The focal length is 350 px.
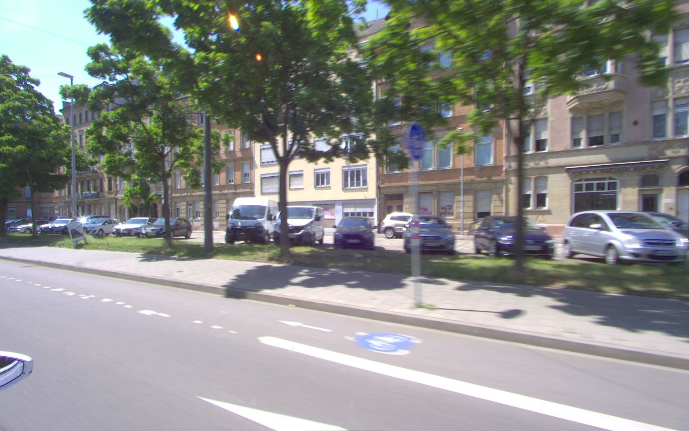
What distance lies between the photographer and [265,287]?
783 cm

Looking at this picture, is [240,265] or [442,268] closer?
[442,268]

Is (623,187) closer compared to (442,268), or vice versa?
(442,268)

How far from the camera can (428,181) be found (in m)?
26.2

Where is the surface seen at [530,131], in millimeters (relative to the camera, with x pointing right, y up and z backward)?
(4082, 1903, -7759)

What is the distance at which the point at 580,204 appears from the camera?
2528 centimetres

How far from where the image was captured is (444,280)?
7.87m

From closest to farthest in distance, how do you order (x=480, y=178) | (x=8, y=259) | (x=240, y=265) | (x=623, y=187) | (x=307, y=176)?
(x=240, y=265) < (x=8, y=259) < (x=623, y=187) < (x=480, y=178) < (x=307, y=176)

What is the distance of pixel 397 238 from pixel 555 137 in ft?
38.1

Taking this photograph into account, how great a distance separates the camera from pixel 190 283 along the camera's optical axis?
859 cm

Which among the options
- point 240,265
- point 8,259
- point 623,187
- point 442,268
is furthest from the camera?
point 623,187

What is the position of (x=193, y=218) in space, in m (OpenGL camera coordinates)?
(-17.56, 0.41, -40.85)

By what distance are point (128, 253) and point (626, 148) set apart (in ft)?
85.1

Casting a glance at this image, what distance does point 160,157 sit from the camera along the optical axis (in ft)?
52.0

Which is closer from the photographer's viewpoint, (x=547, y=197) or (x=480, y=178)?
(x=547, y=197)

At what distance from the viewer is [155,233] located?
21.8m

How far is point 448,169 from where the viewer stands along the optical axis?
2547 centimetres

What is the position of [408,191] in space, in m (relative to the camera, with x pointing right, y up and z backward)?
(4.85, 2.25, -27.06)

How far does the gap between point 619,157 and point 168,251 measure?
2387 cm

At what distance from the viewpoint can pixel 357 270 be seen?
9.28 m

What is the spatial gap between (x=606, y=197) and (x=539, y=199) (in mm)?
4220

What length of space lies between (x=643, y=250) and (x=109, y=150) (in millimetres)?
18117

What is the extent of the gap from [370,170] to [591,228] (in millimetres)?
19164
